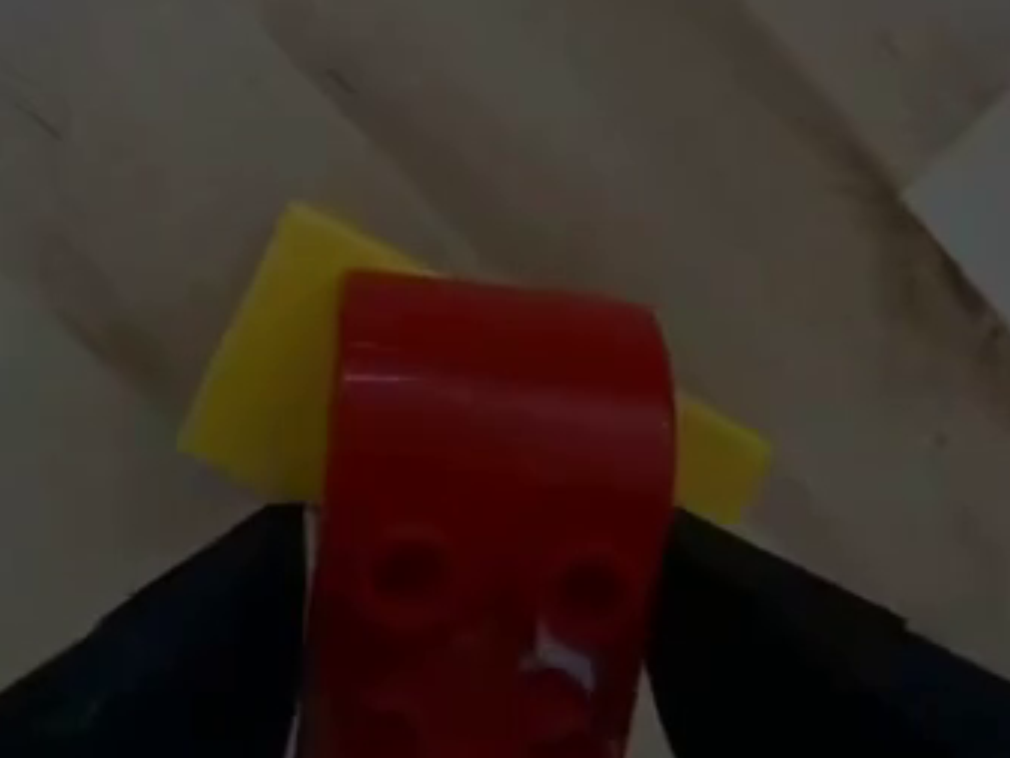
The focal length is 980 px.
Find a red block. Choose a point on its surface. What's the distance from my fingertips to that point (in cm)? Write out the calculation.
Where the fingertips would meet: at (477, 536), depth ≈ 10.9 cm
Red block: at (490, 534), depth ≈ 8.5 cm
Forward = object depth - fingertip depth = 8.5 - 10.9 = -2.4 cm
Right of the fingertips ≈ -0.1 cm
Down from the fingertips ≈ -0.4 cm
Straight-line distance = sqrt(forward^2 + right^2 + down^2) = sqrt((-2.4)^2 + (-0.1)^2 + (-0.4)^2) = 2.4 cm
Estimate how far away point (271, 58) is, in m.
0.124
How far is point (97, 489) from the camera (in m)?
0.135
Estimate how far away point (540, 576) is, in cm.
8.6
